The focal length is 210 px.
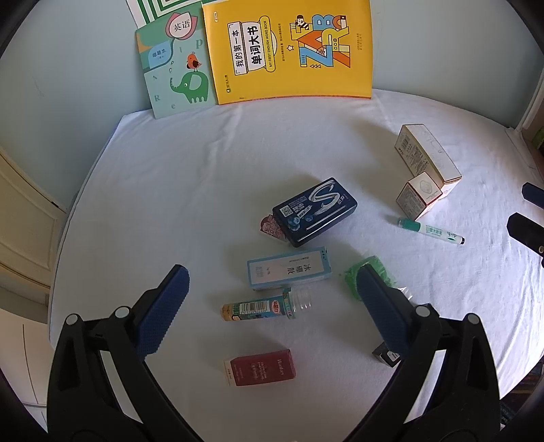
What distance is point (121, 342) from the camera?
47 mm

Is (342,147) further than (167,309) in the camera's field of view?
Yes

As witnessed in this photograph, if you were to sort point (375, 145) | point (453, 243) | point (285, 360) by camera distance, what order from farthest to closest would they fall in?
point (375, 145)
point (453, 243)
point (285, 360)

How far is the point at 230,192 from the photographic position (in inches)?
11.16

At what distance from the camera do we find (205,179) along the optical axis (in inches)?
11.84

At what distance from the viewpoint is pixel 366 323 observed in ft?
0.61

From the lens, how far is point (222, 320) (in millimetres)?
206

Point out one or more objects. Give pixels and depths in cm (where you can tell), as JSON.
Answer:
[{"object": "crumpled green wrapper", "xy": [354, 277]}, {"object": "small bottle", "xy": [265, 307], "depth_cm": 19.1}, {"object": "white table", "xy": [203, 177], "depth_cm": 30.4}, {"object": "red box", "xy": [260, 367], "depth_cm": 16.0}, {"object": "dark blue tin", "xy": [315, 210], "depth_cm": 23.8}, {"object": "pale blue box", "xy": [289, 269], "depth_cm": 20.2}]

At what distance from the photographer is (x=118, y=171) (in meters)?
0.35

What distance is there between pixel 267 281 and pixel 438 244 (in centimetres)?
22.2

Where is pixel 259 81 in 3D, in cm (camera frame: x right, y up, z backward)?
(-2.9, 26.1, -36.0)

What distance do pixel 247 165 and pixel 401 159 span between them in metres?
0.24

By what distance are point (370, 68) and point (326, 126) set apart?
0.568ft

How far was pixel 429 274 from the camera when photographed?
0.20 meters

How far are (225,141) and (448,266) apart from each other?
38.7cm

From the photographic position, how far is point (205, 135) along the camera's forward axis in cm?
35.2

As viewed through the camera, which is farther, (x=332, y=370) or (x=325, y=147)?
(x=325, y=147)

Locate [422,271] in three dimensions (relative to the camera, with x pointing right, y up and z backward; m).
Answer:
(0.178, -0.071, -0.199)
